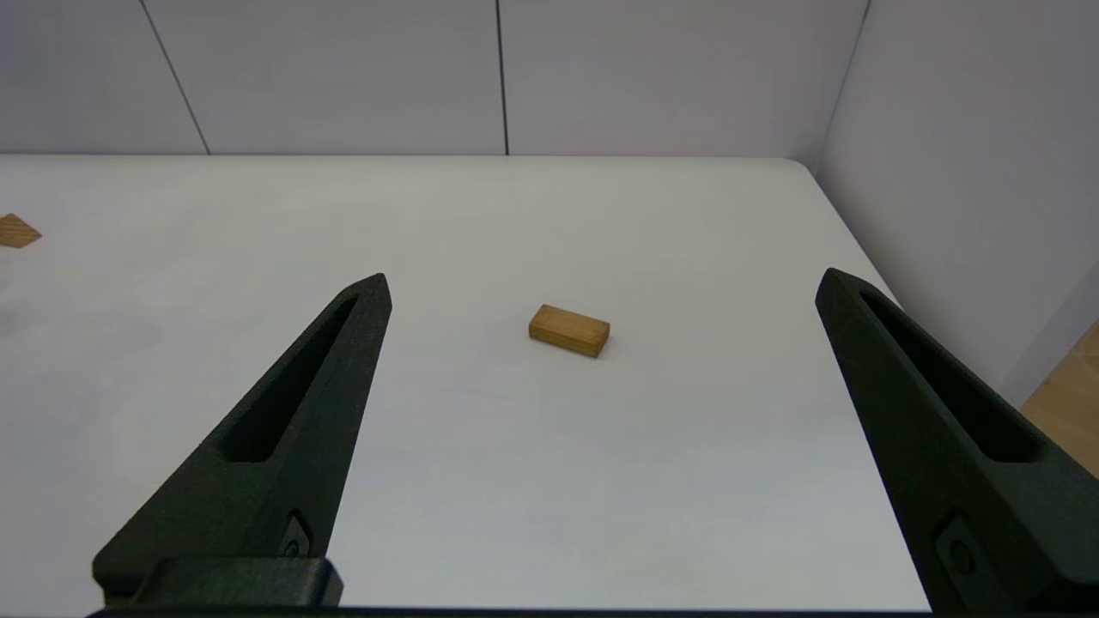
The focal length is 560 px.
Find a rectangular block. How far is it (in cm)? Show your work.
Position in the image: (570, 330)
Opposite edges: (530, 319), (607, 342)
Apparent size = sqrt((607 - 530)**2 + (342 - 319)**2) = 80 px
Real size ~ 6.4 cm
Depth = focal length * real size / apparent size = 560 * 6.4 / 80 = 44.8 cm
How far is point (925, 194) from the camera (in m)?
0.50
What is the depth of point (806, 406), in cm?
39.1
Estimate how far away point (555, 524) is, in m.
0.33
